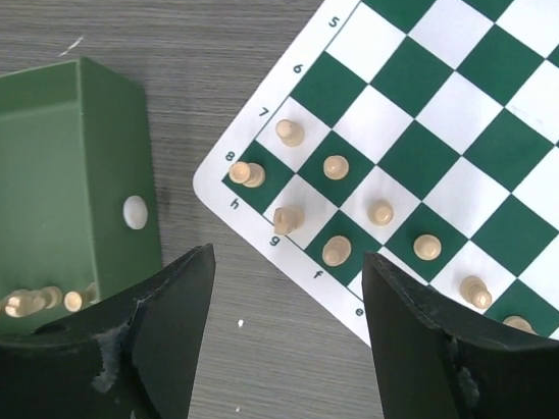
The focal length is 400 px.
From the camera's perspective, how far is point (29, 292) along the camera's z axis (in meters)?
0.288

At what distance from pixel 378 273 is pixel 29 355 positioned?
9.4 centimetres

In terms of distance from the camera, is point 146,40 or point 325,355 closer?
point 325,355

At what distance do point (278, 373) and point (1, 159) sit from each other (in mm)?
267

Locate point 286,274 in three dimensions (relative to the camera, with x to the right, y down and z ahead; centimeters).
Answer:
(0.5, 4.4, 26.9)

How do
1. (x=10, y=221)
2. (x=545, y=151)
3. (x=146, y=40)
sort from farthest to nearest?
(x=10, y=221)
(x=146, y=40)
(x=545, y=151)

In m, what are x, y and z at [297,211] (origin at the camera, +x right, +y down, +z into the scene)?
(0.012, 0.001, 0.258)

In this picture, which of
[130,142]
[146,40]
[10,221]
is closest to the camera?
[130,142]

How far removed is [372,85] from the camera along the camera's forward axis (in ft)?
0.827

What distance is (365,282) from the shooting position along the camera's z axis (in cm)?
14.2

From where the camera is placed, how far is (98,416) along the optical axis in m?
0.067

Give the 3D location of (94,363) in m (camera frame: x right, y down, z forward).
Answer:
(-0.030, 0.025, 0.065)

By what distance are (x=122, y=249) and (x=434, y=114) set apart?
8.21 inches

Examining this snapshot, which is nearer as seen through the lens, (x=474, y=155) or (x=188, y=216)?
(x=474, y=155)

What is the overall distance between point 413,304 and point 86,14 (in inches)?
12.48

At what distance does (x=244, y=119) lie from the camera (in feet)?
0.891

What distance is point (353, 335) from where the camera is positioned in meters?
0.260

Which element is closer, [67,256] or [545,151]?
[545,151]

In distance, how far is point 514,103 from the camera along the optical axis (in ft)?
0.766

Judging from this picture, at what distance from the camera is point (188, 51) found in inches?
11.07

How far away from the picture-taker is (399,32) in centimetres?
24.8

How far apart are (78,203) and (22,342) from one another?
0.263 meters

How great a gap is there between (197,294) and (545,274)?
21.3 cm
